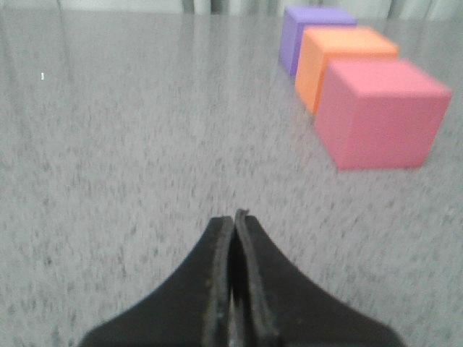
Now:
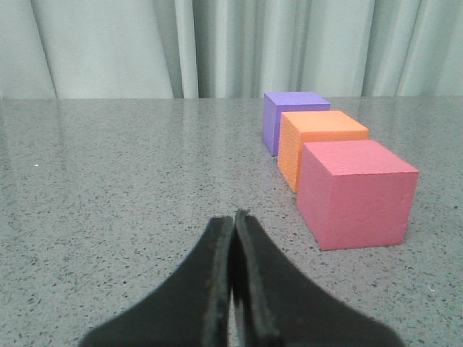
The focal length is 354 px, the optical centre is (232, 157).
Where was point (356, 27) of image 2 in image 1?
out of view
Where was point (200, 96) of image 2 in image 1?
[212, 12]
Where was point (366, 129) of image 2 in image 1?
[396, 49]
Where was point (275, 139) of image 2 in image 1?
[293, 57]
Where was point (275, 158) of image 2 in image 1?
[292, 78]
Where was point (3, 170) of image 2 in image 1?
[8, 79]
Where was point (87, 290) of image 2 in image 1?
[100, 196]
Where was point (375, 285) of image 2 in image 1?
[390, 204]
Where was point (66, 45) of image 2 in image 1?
out of view
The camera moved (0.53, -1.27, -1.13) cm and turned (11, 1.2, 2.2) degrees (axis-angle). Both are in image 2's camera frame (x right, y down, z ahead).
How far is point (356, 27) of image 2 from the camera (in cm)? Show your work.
In image 1: out of view, so can't triangulate
Depth ≈ 61.9 cm
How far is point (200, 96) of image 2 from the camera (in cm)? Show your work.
In image 1: (212, 12)
Lens distortion: small
Corrected for the turn = (212, 12) rotated by (-11, -1.2, -2.2) degrees = (202, 87)
Parallax in y = 87 − 96 = -9 px, too small to triangulate
Depth ≈ 65.5 cm
